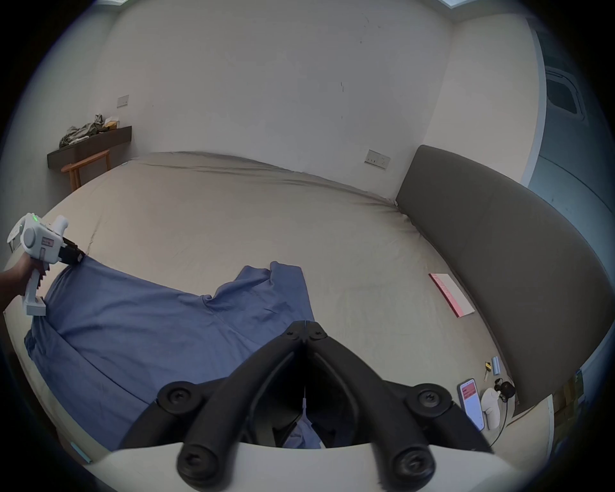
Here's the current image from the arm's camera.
Query: Depth comparison between point (375,362) and point (284,182): which is farther?
Result: That would be point (284,182).
Query: Quick sanity check: point (364,226) more than 31 cm out from the camera? Yes or no?
Result: Yes
Query: Tell me the distance from the camera to point (291,128). Answer in centimeters.
Result: That's 100.8 cm.
Query: Point (312,176) is how far from the camera (centimeters)?
Result: Looks like 115.9 cm.
Query: What's the distance between point (197,119) and point (364,226) (centimeters)?
Result: The distance is about 128.4 cm.
